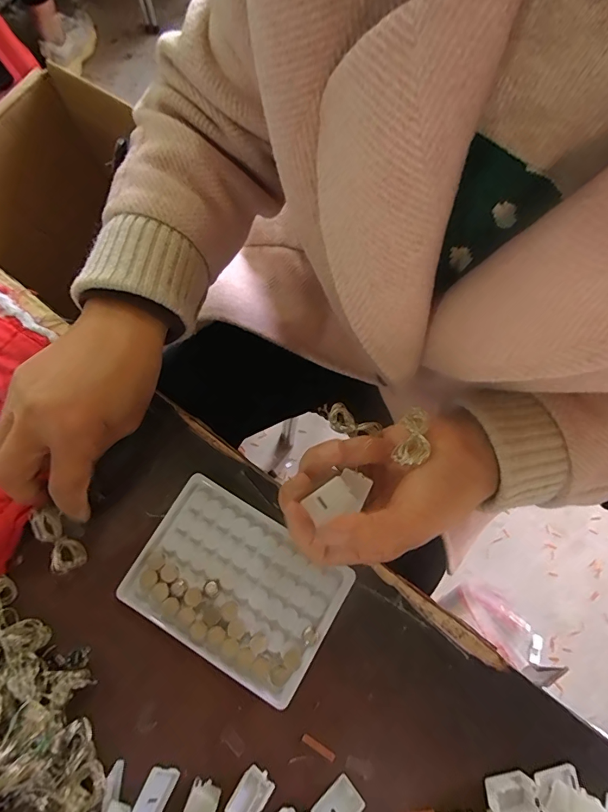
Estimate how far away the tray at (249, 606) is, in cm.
28.4
